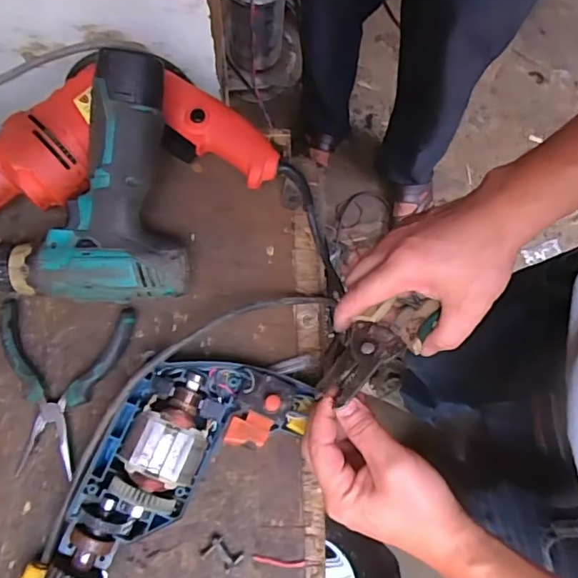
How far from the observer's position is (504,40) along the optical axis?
2.693ft

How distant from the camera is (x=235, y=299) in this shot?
0.47 meters

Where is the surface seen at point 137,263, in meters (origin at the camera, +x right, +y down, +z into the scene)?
(-0.122, -0.021, 0.425)

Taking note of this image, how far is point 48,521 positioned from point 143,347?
15.8cm

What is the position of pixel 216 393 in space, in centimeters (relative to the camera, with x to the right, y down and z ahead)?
(-6.0, 8.5, 42.8)

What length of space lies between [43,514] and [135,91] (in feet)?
1.12

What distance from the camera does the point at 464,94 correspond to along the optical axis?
3.059 feet

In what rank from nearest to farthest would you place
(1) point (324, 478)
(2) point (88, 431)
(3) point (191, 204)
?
(1) point (324, 478) → (2) point (88, 431) → (3) point (191, 204)

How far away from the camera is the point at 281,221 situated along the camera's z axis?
0.50 meters

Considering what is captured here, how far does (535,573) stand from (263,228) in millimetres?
335

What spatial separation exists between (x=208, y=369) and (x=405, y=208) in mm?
964

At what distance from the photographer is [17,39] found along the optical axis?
486mm

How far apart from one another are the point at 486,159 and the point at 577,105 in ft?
1.05

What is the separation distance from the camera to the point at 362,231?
133.2 cm

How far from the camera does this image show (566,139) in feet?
1.18

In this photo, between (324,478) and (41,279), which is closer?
(324,478)

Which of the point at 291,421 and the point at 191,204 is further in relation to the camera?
the point at 191,204

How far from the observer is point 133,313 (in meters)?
0.46

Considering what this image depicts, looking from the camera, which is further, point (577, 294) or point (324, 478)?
point (577, 294)

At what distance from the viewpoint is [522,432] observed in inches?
18.18

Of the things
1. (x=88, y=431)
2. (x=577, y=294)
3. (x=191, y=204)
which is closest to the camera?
(x=577, y=294)

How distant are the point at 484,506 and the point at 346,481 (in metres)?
0.26

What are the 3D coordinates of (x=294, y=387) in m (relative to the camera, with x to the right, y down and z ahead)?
(0.004, 0.081, 0.433)
